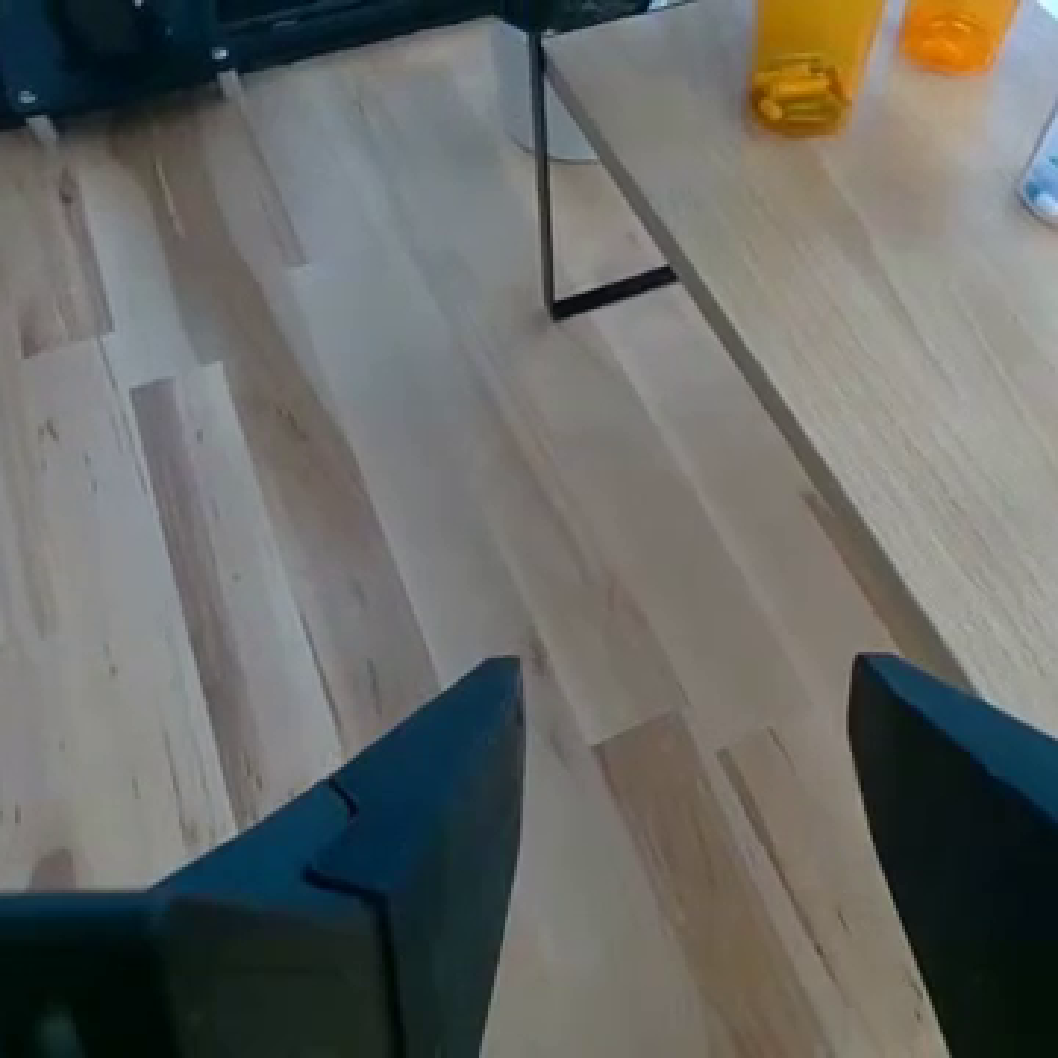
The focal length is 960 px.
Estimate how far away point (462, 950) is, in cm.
7.7
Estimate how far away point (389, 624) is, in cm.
39.3
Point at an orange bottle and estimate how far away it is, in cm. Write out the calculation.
Location: (818, 92)
Endpoints: (753, 60), (861, 71)
Size in pixels = sqrt((861 - 753)^2 + (71 - 60)^2) = 109 px
Physical size ≈ 3.8 cm
Depth = focal length * physical size / size in pixels = 960 * 3.8 / 109 = 33.5 cm
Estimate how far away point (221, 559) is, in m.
0.407
